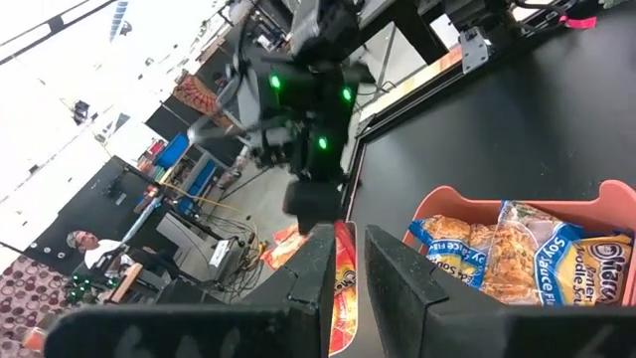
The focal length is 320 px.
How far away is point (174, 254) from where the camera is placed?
3.62m

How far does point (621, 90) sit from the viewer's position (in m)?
0.38

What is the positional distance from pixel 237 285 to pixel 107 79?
11.107ft

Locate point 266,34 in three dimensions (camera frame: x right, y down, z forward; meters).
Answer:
(-0.729, -1.987, 4.316)

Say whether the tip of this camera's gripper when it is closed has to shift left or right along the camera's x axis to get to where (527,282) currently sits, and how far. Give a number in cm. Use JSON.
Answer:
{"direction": "right", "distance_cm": 17.4}

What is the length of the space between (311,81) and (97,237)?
3255 mm

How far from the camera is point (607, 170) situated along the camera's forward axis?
333 millimetres

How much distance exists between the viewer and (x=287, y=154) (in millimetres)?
376

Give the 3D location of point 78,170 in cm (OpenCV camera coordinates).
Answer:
(-302.6, -14.2, 396.7)

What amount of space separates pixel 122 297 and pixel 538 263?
2.78 m

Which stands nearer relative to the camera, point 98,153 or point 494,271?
point 494,271

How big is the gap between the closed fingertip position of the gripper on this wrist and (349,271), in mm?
311

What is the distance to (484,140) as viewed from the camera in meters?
0.50

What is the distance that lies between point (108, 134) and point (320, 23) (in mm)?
4847

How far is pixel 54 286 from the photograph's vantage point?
325.8 cm

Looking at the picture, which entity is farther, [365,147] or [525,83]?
[365,147]

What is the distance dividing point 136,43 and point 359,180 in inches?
191.71

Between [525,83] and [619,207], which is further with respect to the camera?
[525,83]

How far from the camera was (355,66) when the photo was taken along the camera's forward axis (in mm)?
365

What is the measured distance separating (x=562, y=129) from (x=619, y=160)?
3.37 inches

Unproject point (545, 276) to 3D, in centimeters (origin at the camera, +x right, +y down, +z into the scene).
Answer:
(19.5, 8.2, 27.6)

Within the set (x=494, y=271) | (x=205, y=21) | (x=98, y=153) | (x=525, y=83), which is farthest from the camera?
(x=205, y=21)

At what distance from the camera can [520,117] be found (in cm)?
46.9

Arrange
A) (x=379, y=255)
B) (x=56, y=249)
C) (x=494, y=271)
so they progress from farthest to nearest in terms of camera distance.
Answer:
1. (x=56, y=249)
2. (x=494, y=271)
3. (x=379, y=255)

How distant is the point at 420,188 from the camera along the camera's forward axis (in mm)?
542

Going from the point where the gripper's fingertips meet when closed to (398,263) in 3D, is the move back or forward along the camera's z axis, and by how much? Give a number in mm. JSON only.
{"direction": "back", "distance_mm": 34}

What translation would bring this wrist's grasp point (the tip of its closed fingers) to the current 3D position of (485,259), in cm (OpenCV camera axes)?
(15.1, 5.7, 20.4)
